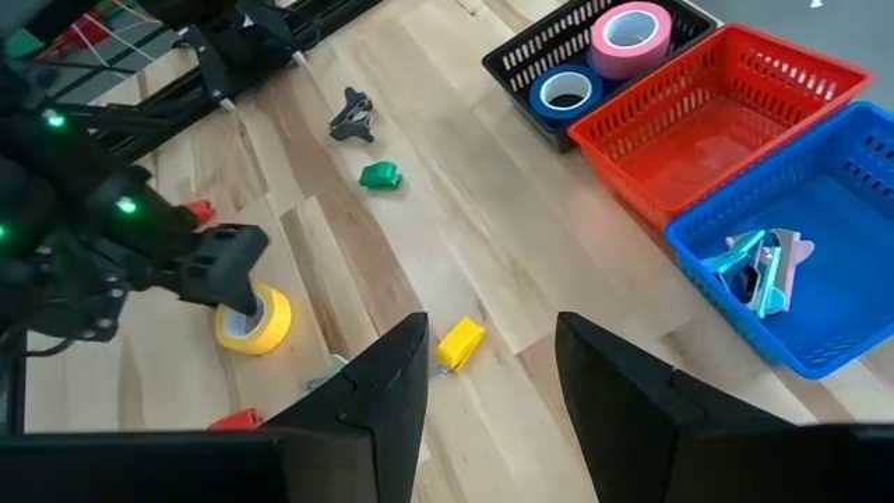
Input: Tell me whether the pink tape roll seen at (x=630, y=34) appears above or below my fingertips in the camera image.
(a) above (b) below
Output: (a)
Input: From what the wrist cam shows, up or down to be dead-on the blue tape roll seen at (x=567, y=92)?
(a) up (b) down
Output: (a)
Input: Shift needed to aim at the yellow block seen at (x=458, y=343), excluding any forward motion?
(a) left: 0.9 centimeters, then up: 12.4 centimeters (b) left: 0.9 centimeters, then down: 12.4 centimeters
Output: (b)
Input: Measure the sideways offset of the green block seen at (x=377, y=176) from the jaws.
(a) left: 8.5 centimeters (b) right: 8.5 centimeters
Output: (a)
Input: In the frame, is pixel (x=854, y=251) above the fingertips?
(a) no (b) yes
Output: (b)
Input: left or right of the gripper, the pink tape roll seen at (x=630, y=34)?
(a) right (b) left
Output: (a)
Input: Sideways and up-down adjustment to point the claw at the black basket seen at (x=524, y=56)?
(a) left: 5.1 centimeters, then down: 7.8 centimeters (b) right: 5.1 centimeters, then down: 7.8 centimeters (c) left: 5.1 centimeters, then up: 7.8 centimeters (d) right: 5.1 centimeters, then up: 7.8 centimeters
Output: (d)
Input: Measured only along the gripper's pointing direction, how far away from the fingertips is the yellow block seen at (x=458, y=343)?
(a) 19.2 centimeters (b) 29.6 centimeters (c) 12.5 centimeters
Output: (a)
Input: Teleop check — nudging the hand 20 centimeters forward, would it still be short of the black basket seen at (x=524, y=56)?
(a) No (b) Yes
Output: (b)
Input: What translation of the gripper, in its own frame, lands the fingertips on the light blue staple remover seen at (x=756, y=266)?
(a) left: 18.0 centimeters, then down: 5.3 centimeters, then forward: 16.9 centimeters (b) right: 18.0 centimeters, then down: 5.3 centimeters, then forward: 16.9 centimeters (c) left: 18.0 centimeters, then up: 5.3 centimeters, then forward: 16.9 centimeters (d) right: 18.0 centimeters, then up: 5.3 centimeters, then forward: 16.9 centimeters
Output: (b)
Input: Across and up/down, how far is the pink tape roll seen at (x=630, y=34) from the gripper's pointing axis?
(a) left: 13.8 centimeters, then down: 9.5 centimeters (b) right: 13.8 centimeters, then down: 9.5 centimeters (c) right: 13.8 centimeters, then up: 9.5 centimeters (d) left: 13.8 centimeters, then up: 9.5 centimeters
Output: (c)
